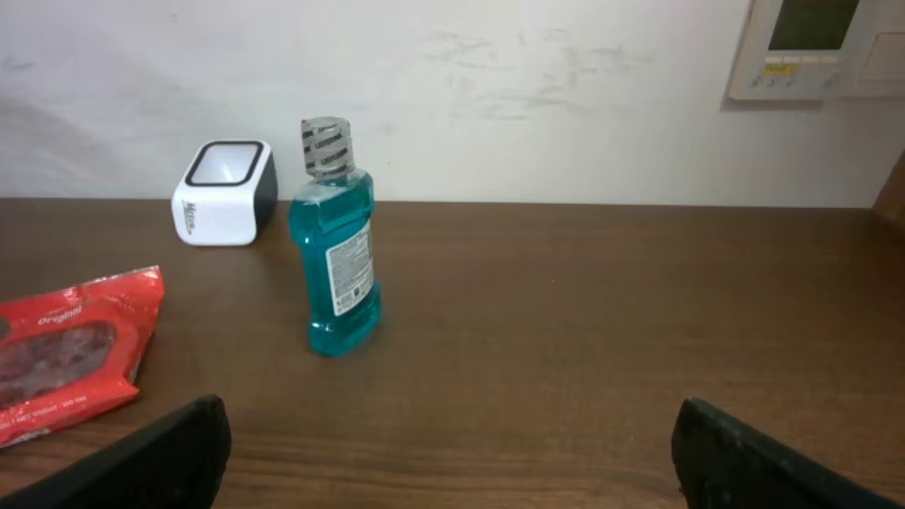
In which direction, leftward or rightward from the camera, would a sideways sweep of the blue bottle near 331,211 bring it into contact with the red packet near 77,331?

leftward

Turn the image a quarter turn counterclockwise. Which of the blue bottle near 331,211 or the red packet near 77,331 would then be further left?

the blue bottle

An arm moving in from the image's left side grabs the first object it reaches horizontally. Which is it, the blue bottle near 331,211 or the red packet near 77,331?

the red packet

